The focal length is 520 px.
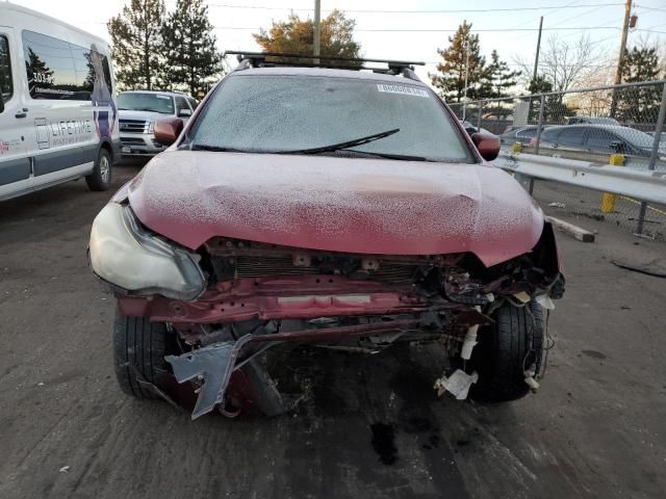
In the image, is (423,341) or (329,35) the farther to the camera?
(329,35)

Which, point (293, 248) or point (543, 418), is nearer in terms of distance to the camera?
point (293, 248)

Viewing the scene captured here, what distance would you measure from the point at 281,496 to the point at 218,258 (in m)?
1.02

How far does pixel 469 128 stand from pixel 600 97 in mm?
2362

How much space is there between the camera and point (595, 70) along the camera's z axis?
1686 inches

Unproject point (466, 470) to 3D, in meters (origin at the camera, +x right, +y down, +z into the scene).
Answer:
(0.61, 1.01, 2.36)

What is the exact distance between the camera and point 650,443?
263cm

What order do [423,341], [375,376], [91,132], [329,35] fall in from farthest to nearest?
1. [329,35]
2. [91,132]
3. [375,376]
4. [423,341]

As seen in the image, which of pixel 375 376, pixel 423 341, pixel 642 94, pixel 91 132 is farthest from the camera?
pixel 91 132

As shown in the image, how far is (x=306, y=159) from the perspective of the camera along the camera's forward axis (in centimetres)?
276

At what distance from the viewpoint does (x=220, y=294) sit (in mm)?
2148

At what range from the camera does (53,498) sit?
2.10 meters

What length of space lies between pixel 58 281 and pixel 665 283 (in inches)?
229

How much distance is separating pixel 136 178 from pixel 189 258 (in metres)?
0.80

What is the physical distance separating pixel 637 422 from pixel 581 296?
2131 mm

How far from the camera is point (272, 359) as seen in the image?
10.4 feet

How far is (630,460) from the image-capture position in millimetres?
2496

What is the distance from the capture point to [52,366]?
3.16m

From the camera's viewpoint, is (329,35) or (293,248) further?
(329,35)

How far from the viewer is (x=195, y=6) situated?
3425 centimetres

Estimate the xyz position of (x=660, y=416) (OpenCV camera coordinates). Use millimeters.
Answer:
(1816, 927, 2881)

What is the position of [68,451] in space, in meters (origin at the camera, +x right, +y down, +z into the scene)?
(-1.22, 0.93, 2.38)

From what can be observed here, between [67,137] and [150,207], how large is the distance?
6639mm
